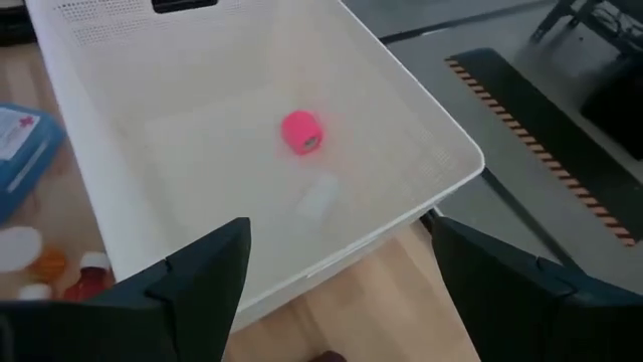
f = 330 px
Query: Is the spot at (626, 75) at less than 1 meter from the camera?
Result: nope
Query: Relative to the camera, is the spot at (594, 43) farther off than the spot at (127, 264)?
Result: yep
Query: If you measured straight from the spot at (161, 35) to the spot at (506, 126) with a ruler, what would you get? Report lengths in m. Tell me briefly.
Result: The distance is about 2.04 meters.
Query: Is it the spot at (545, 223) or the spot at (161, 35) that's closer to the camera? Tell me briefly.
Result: The spot at (161, 35), it seems.
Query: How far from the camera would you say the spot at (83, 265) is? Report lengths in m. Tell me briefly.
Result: About 0.36 meters.
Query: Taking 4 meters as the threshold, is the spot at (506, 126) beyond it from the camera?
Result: nope
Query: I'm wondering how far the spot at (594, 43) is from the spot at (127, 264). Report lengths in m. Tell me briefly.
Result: About 3.56 meters apart.
